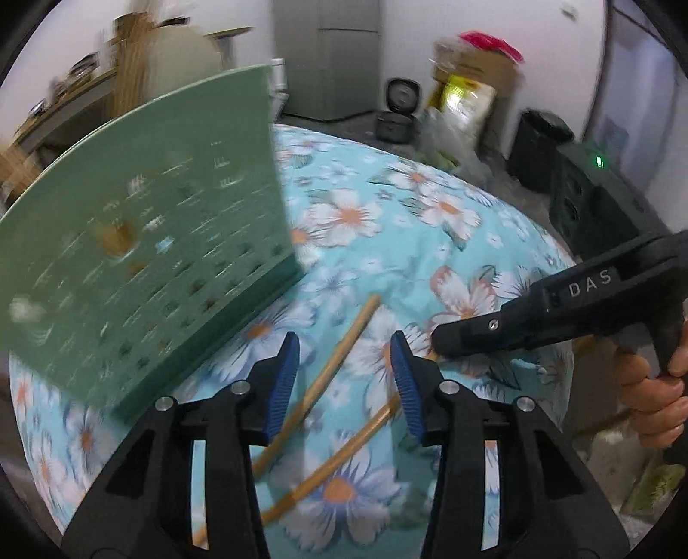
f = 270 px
The actual distance between the green utensil holder at (x=142, y=241) and the surface at (x=446, y=74) is close to 1.771m.
The photo places the green utensil holder at (x=142, y=241) at a depth of 0.086m.
From the look of it, the surface at (x=223, y=260) is 0.131m from the camera.
The surface at (x=390, y=104) and the surface at (x=470, y=177) differ in depth, and the closer of them is the surface at (x=470, y=177).
From the lens, the surface at (x=312, y=137) is about 0.337m away.
In this photo, of the surface at (x=410, y=323) and the surface at (x=446, y=74), the one closer to the camera is the surface at (x=410, y=323).
